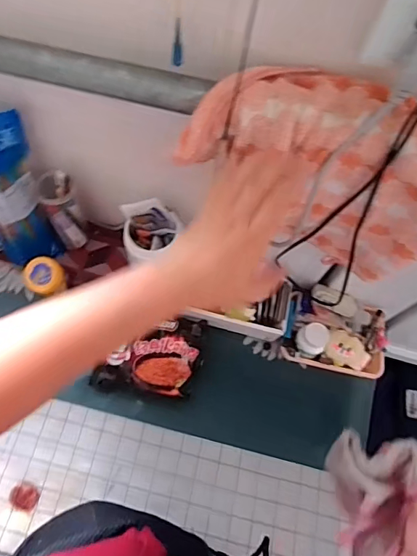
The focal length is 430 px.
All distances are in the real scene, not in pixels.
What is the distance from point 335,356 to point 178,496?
1.088 feet

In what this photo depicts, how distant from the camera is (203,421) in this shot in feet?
2.494

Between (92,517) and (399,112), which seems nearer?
(399,112)

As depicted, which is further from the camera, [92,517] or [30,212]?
[30,212]

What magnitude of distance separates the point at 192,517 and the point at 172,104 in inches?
23.71

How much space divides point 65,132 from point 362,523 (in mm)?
622

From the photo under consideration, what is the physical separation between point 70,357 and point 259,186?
0.207m

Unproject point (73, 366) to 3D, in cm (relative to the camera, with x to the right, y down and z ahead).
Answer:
(-10.0, 6.5, 31.8)

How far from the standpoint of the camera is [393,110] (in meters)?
0.410

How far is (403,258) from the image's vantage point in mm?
523

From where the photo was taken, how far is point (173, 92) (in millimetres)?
438

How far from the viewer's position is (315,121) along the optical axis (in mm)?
417

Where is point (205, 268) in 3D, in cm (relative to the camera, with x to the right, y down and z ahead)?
(-0.3, -0.9, 35.4)

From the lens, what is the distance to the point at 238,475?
0.711 meters

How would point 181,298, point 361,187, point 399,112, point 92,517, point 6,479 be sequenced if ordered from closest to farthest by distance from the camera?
point 181,298 → point 399,112 → point 361,187 → point 92,517 → point 6,479

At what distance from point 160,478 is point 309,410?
279 millimetres

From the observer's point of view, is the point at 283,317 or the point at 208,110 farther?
the point at 283,317

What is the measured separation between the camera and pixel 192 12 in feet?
1.222

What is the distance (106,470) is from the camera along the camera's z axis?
2.290 ft

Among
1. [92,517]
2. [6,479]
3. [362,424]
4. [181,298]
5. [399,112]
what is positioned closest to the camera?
[181,298]

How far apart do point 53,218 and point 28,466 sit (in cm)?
40.3

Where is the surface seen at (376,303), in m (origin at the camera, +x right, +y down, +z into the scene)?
(0.298, 0.042, 0.788)

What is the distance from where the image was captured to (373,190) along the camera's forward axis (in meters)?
0.465
